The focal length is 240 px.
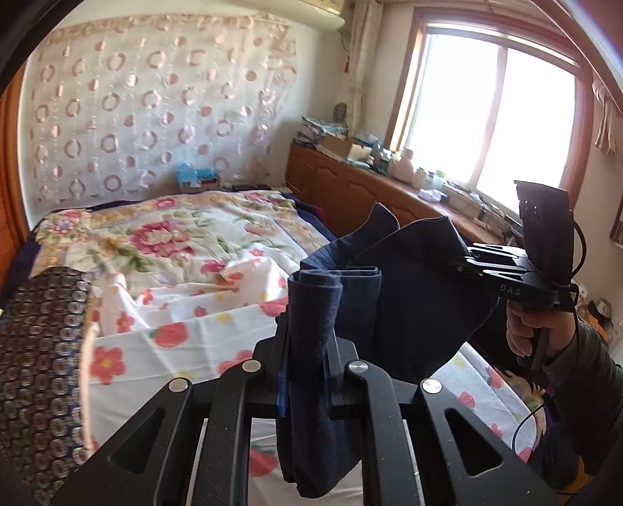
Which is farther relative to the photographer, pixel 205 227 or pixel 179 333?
pixel 205 227

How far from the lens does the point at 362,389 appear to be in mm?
67

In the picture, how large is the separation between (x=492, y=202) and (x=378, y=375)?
1760 millimetres

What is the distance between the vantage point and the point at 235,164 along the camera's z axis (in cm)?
184.9

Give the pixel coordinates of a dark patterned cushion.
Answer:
(38,369)

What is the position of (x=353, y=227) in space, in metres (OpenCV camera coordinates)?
(0.338, -0.239, 1.655)

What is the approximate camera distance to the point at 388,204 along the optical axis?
1390mm

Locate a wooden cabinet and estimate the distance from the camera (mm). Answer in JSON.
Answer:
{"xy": [349, 195], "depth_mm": 1629}

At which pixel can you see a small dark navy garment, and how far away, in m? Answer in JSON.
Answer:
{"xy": [420, 287], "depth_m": 0.178}

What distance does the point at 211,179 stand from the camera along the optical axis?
163.9cm

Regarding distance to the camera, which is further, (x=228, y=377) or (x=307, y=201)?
(x=307, y=201)

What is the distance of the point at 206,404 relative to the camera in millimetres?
60

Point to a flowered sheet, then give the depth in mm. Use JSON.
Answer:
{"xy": [187, 248], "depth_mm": 831}

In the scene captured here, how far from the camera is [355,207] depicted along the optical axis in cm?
160.6

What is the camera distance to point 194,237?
0.895m

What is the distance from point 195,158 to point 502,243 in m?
2.200

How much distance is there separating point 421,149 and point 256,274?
165.7 cm

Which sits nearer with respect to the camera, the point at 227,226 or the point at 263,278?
the point at 263,278

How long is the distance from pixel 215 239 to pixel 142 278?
1.153ft

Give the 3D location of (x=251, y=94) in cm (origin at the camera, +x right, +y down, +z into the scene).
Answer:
(-42.9, -133.4, 154.7)

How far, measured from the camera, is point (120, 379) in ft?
0.621
